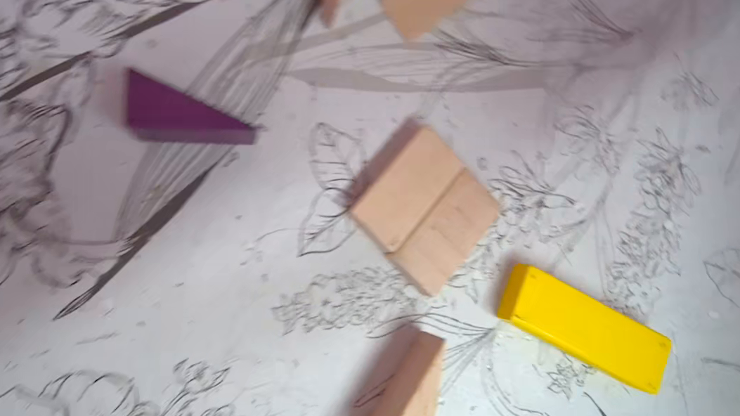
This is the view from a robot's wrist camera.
### Grasp planning: width of the yellow bar near (544, 307) (m)? Roughly is fine. Answer in a sentence.
The real-world width of the yellow bar near (544, 307) is close to 0.03 m.

### What's the physical length of the yellow bar near (544, 307) (m)? Roughly is fine. Answer in a sentence.
The longest side of the yellow bar near (544, 307) is approximately 0.10 m.

